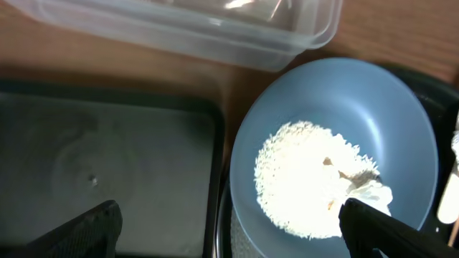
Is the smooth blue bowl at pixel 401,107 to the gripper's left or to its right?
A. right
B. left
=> A
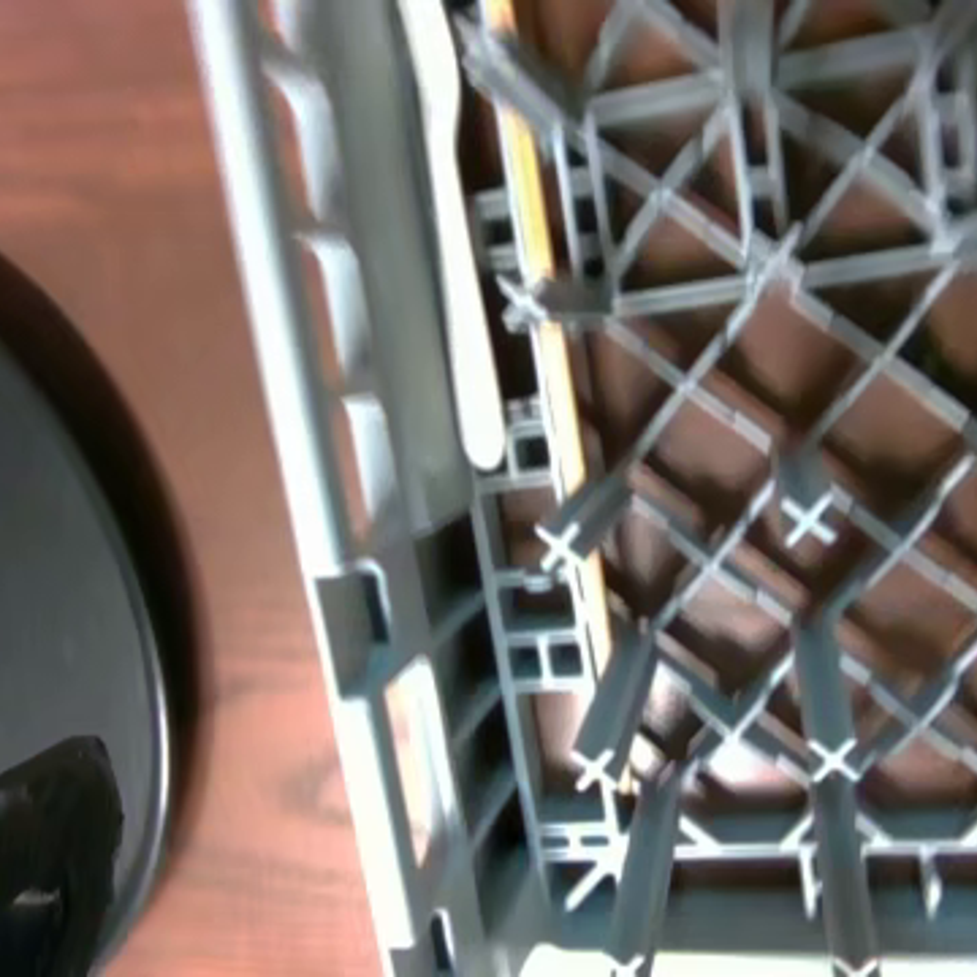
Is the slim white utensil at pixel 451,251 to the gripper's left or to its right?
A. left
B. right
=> A
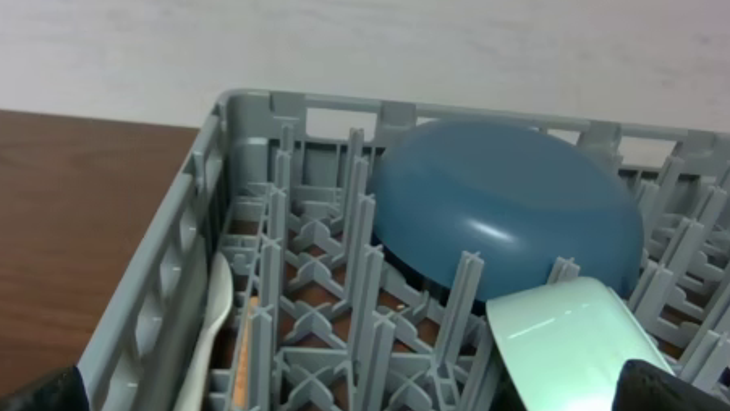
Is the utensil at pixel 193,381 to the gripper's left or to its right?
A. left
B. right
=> A
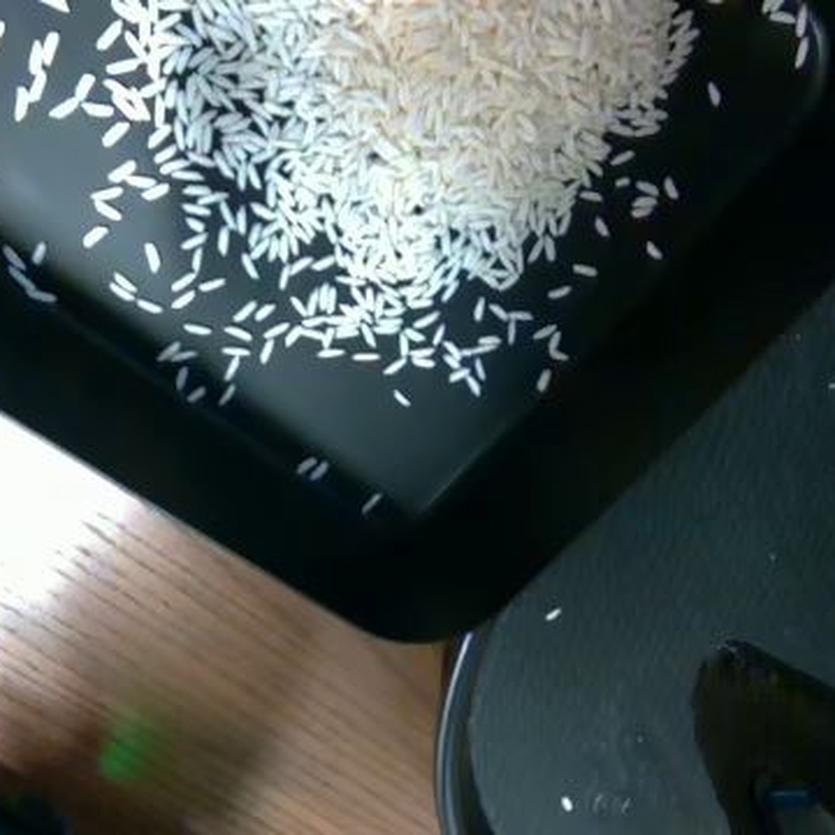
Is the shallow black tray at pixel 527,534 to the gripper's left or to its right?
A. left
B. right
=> B
